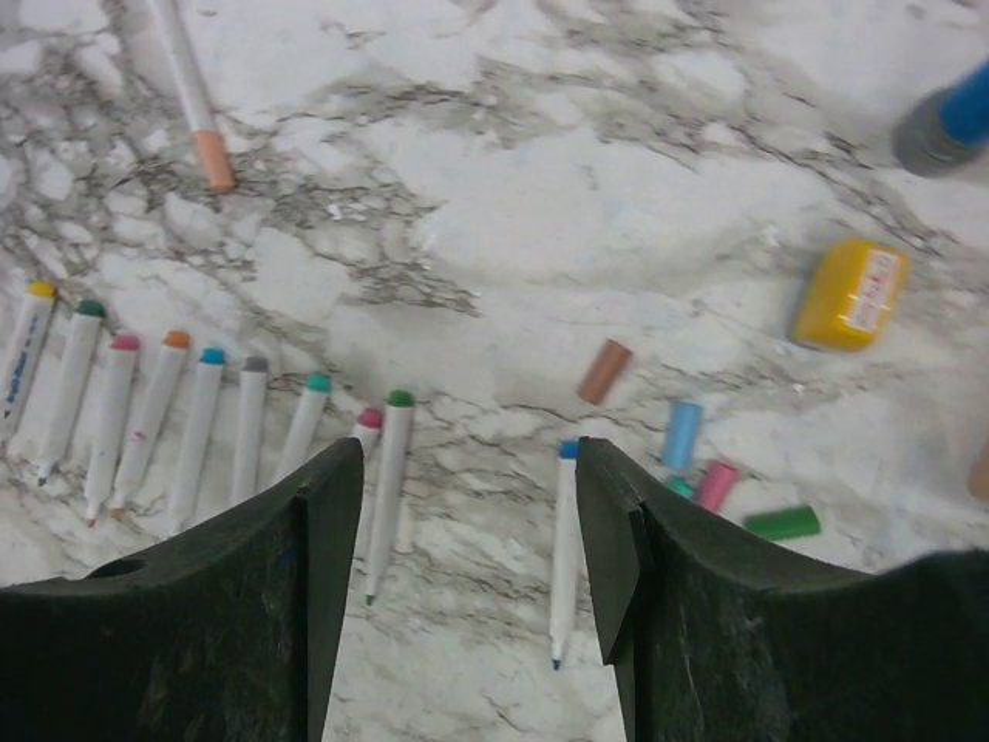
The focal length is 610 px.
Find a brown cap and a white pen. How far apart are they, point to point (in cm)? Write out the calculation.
Brown cap: at (609, 364), depth ≈ 27.9 cm
White pen: at (125, 347), depth ≈ 33.0 cm
Difference across the image ≈ 25.5 cm
Depth difference = 33.0 - 27.9 = 5.1 cm
Total distance = √(difference across the image² + depth difference²) = √(25.5² + 5.1²) = 26.0 cm
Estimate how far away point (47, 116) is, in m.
0.339
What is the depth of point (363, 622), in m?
0.319
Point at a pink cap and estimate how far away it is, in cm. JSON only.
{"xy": [719, 479], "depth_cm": 27.2}
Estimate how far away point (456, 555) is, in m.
0.307
